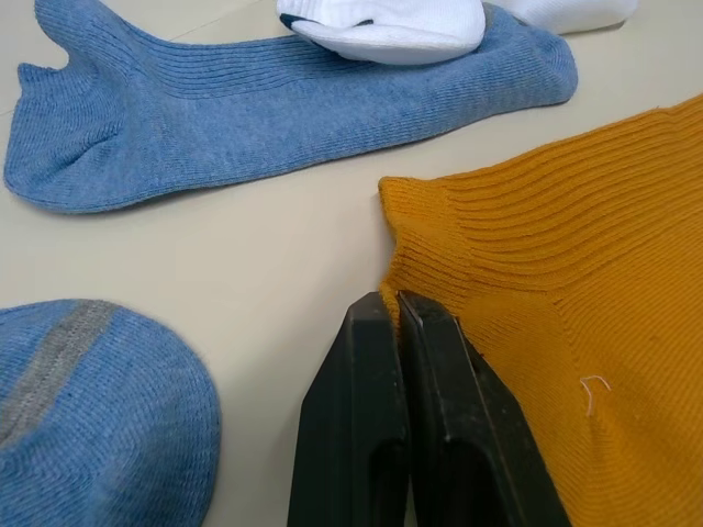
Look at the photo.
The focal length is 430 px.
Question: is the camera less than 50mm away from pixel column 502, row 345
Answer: no

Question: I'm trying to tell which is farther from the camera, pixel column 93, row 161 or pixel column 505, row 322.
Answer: pixel column 93, row 161

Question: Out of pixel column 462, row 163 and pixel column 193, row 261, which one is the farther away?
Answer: pixel column 462, row 163

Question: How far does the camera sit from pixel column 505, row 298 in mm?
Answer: 105

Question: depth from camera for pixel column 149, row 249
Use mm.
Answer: 114

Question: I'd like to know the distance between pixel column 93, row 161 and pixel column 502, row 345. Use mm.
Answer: 121

